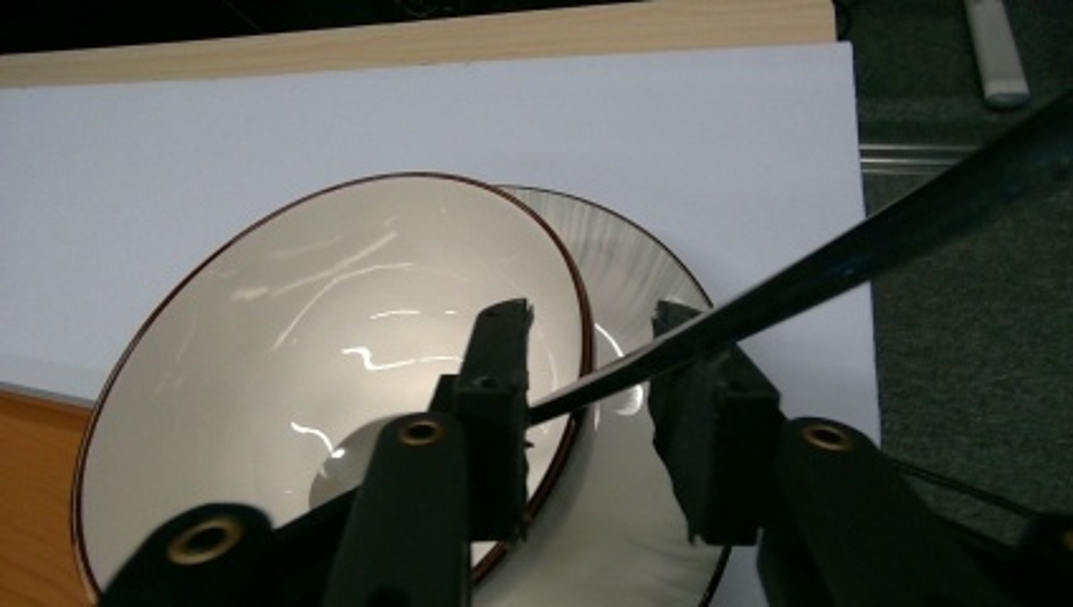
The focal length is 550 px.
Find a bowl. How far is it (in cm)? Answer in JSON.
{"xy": [299, 345], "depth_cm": 15.9}
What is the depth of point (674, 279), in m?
0.171
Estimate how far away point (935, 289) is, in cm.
89.0
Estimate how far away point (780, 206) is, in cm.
20.8
